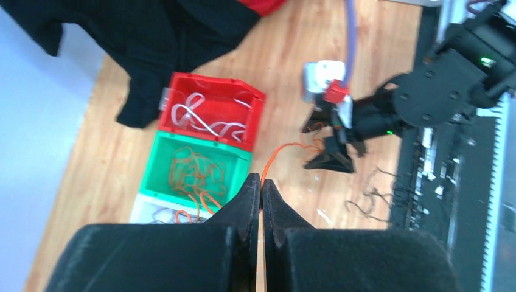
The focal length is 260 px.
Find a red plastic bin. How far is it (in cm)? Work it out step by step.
Pixel: (226, 93)
Edges: (168, 97), (260, 119)
Span in pixels = sqrt((260 - 168)^2 + (119 - 97)^2) = 95 px
Real span ≈ 18.2 cm
Distance = focal length * real span / span in pixels = 260 * 18.2 / 95 = 49.8 cm
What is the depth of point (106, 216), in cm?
56.6
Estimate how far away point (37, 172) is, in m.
0.548
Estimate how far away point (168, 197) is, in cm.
46.5
